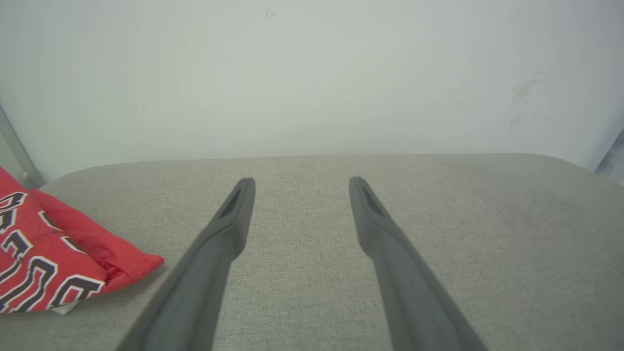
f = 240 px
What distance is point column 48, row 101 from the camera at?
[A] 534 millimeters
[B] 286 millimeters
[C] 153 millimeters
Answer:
[A]
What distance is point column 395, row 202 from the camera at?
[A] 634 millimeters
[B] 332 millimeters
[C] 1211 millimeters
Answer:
[B]
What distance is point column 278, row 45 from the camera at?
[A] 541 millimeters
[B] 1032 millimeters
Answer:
[A]
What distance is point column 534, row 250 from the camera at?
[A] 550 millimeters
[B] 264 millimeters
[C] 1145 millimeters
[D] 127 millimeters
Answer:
[B]
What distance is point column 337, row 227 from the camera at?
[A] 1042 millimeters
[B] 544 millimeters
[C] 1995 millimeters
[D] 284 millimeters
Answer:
[D]
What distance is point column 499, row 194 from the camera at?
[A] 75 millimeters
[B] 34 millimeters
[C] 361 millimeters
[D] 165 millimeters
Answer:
[C]
